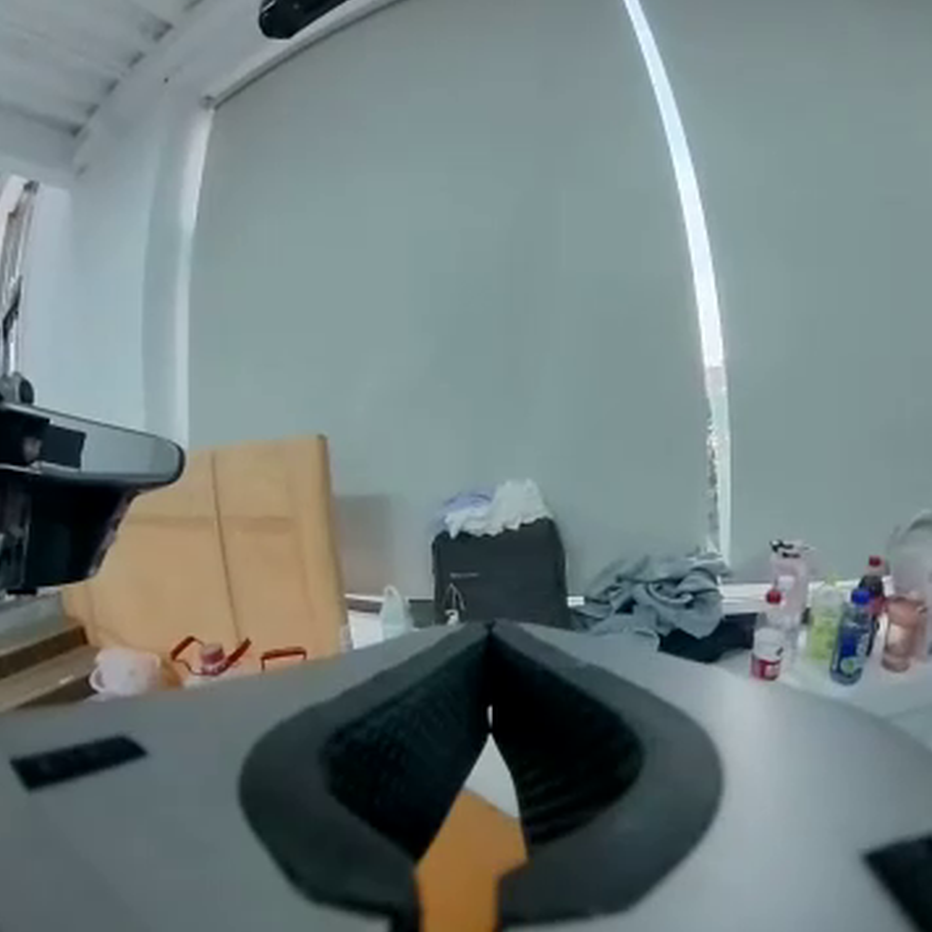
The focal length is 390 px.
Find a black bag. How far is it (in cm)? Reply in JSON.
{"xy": [501, 577], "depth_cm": 88.7}
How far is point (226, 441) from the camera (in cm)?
123.4
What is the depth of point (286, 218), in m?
1.13
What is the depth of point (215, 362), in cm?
123.3
